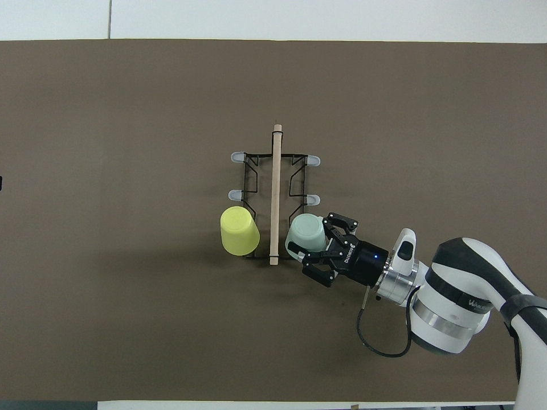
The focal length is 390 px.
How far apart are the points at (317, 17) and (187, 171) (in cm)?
46.9
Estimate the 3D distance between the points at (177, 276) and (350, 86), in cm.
57.1
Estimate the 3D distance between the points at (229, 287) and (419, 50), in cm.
68.6
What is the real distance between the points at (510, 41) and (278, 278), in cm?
76.2
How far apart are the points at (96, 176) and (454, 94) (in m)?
0.824
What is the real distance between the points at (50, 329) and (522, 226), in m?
1.032
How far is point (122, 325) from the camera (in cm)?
82.6
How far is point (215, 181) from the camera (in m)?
0.867
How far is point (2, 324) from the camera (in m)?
0.829
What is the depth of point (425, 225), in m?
0.851
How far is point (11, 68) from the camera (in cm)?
88.9
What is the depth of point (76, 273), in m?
0.837
